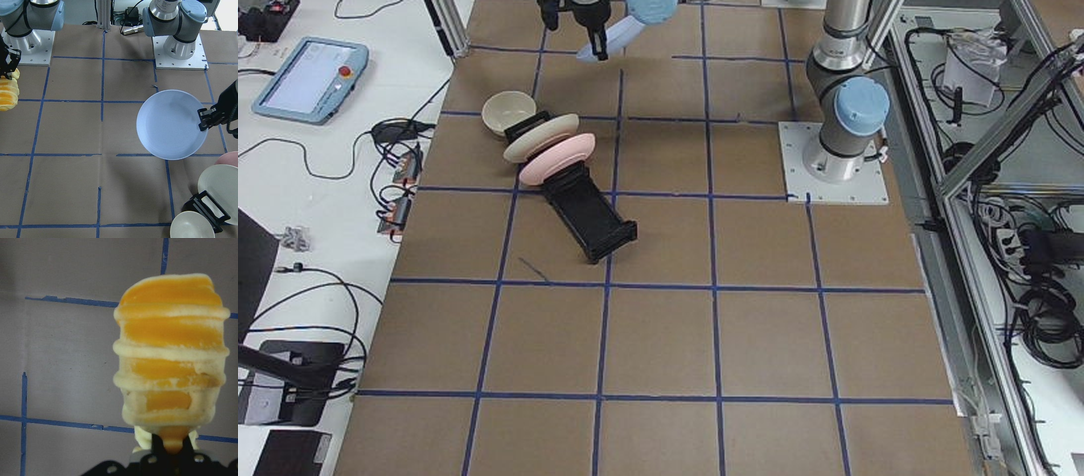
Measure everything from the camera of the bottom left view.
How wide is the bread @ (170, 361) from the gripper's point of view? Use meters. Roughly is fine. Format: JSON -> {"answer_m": 0.07}
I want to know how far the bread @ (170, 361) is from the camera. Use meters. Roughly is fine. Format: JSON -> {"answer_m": 0.14}
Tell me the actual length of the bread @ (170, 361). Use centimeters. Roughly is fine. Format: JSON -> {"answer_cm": 11}
